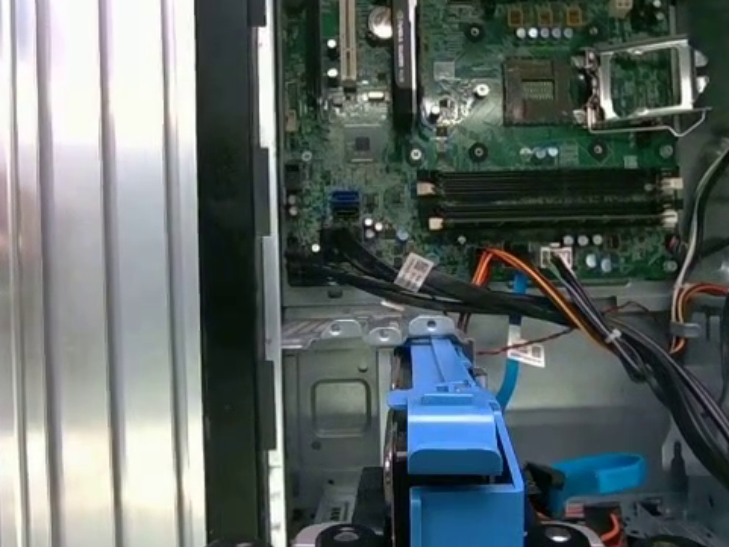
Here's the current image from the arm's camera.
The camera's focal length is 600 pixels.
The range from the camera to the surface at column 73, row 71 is 394 millimetres.
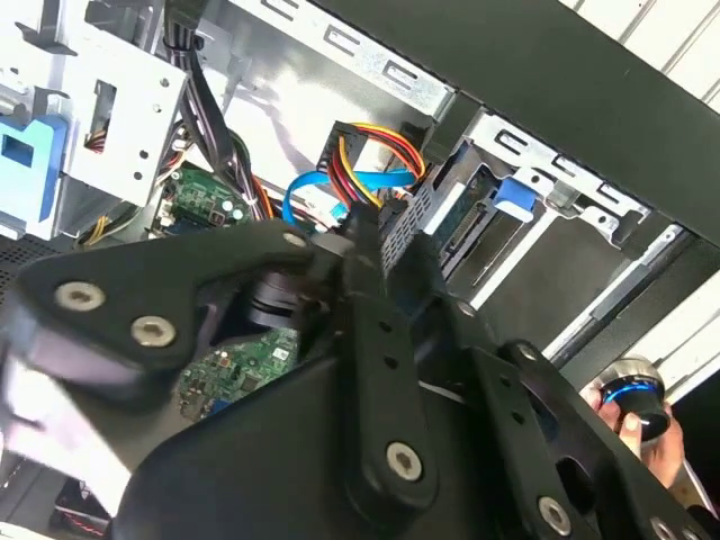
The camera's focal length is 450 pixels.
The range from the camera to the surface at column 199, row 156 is 333 millimetres.
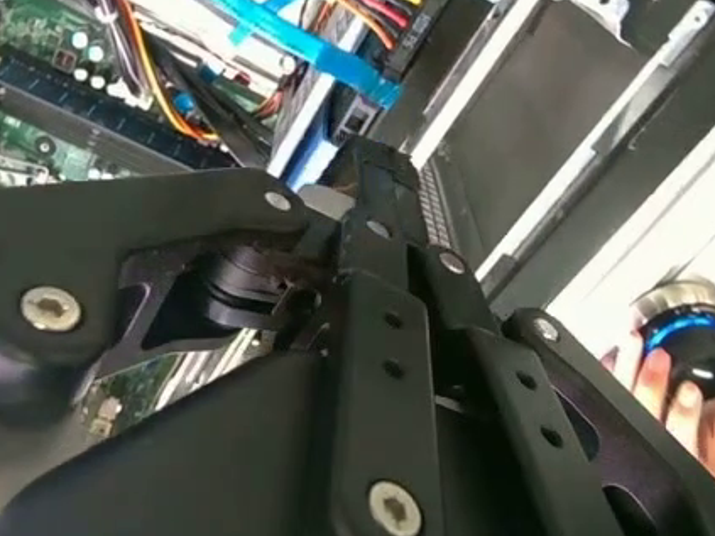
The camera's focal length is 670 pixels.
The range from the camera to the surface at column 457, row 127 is 382 millimetres.
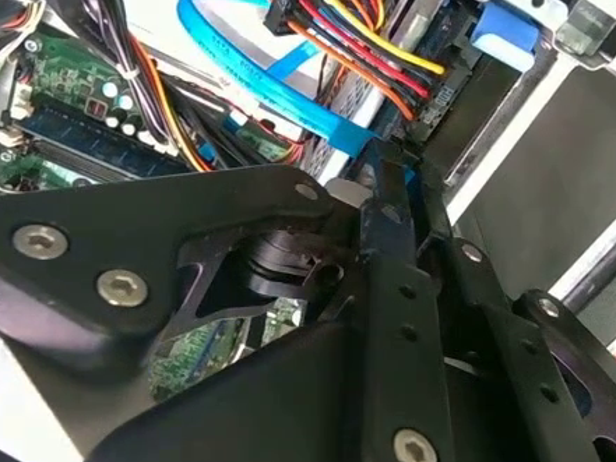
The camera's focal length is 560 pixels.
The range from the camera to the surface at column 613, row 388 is 98 millimetres.
